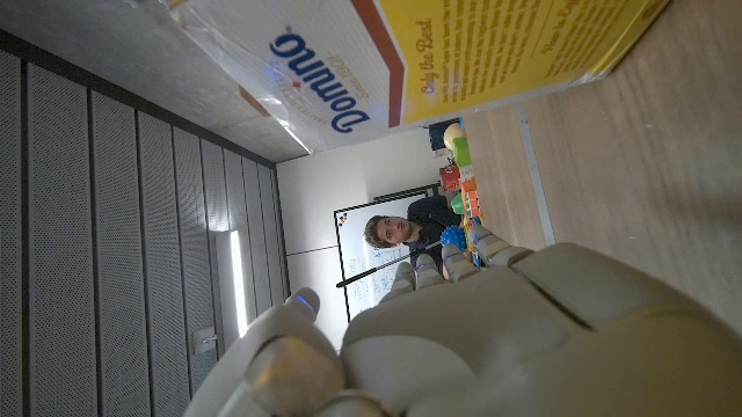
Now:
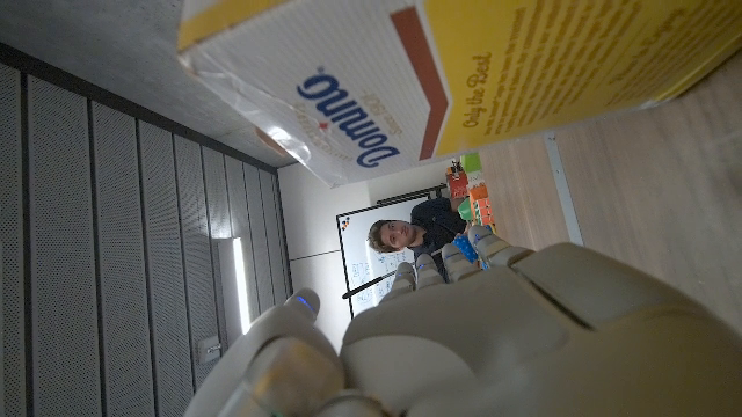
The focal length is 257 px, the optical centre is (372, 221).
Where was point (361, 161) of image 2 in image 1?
[335, 125]
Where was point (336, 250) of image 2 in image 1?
[334, 246]
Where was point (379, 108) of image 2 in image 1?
[344, 70]
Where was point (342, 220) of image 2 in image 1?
[340, 216]
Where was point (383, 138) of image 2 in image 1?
[352, 101]
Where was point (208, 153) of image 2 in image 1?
[206, 146]
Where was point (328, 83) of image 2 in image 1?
[296, 43]
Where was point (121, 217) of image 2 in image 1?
[119, 207]
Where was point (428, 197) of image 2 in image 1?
[425, 195]
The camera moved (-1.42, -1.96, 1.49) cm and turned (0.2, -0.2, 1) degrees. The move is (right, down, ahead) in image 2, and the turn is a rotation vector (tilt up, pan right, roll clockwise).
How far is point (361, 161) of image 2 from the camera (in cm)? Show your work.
In image 1: (335, 125)
Lens distortion: small, but non-square pixels can throw off triangulation
Depth by eye ≈ 11.9 cm
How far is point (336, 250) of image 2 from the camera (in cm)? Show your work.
In image 1: (334, 246)
Lens distortion: small
Without the rotation = (334, 246) rotated by (-0.2, 0.2, -1) degrees = (335, 248)
Shift in y = 248 − 250 = -2 px, too small to triangulate
Depth by eye ≈ 230.8 cm
